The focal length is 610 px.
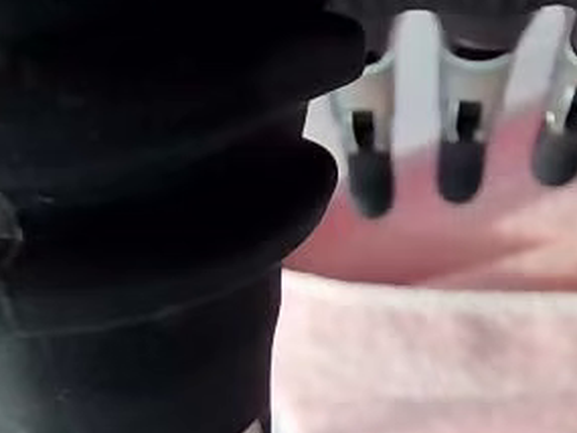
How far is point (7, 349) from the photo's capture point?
0.218 feet

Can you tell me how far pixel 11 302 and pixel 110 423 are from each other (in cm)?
1.9

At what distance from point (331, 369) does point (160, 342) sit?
0.696ft

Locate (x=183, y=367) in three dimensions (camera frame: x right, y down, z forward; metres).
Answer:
(-0.011, 0.017, 0.070)

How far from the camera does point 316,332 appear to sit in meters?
0.27

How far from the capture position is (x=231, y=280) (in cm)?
6.5

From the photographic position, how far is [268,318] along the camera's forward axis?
79 mm

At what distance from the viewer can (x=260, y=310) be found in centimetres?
7.6

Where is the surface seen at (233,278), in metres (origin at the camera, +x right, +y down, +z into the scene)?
(-0.005, 0.006, 0.065)

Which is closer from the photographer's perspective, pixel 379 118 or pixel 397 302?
pixel 379 118

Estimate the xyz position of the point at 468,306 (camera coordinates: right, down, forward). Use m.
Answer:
(0.073, 0.037, 0.240)

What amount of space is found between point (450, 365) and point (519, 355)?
0.03 m

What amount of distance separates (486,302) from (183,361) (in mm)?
192

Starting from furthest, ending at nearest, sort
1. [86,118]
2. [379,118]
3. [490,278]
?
1. [490,278]
2. [379,118]
3. [86,118]

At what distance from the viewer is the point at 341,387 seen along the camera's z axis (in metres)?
0.27

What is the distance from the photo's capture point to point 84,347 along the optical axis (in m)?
0.07

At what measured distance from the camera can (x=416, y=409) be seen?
263 mm

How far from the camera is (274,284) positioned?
77 mm

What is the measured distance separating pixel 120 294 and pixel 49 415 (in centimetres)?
2.0

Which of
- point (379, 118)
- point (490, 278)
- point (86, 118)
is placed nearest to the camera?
point (86, 118)

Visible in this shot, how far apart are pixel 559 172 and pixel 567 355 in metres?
0.09

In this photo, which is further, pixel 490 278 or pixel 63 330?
pixel 490 278
